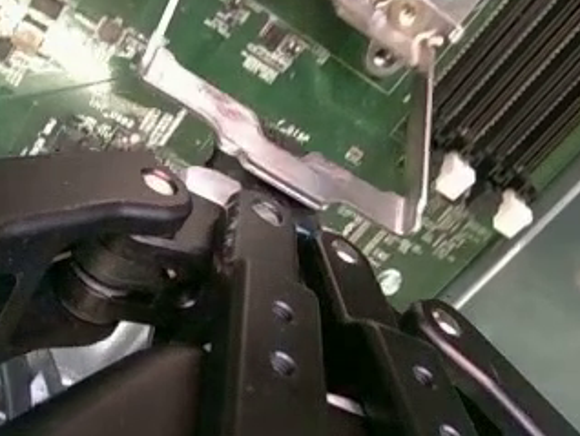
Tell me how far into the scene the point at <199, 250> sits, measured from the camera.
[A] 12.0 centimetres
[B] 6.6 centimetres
A
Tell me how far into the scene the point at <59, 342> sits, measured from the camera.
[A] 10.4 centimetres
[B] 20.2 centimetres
A
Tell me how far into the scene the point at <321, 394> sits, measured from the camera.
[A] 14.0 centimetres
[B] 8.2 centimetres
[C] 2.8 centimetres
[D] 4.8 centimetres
B
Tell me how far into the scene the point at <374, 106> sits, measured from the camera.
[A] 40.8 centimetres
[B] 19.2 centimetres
B
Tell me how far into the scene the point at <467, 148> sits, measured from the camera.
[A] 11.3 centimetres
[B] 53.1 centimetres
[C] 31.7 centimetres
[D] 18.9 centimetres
D
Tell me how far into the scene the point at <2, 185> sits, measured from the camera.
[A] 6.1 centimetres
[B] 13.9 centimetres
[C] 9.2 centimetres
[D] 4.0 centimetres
C
